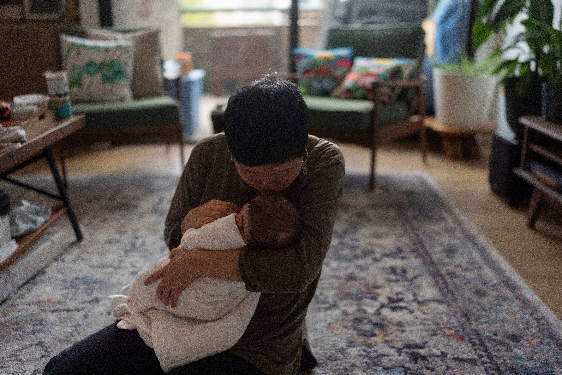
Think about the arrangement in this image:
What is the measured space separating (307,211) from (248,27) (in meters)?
4.23

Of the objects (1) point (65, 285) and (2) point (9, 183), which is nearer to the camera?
(1) point (65, 285)

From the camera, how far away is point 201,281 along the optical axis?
3.61ft

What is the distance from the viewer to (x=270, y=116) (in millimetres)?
948

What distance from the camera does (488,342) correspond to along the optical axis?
63.0 inches

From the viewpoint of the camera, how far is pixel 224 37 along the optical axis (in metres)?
5.22

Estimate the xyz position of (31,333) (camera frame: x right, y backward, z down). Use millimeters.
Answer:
(-863, -1638, 506)

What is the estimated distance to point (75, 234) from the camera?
2404 millimetres

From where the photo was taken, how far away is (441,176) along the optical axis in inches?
133

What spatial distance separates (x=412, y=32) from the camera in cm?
347

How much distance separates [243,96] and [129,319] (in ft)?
2.06

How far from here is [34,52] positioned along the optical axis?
420cm

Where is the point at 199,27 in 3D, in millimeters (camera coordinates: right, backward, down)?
(-865, -5008, -1697)

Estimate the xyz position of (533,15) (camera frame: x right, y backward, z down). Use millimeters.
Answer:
(1378, -2584, -941)

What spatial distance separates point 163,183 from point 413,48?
2035 millimetres

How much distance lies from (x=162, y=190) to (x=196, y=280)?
81.3 inches

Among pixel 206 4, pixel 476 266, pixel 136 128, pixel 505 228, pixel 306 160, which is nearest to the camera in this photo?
pixel 306 160

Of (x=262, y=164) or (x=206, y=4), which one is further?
(x=206, y=4)

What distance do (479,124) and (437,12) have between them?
1.08m

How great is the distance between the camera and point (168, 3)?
469cm

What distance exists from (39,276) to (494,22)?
2.77m

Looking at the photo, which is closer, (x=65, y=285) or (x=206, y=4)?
(x=65, y=285)

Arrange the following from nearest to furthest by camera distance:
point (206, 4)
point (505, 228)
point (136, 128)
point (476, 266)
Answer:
point (476, 266) < point (505, 228) < point (136, 128) < point (206, 4)
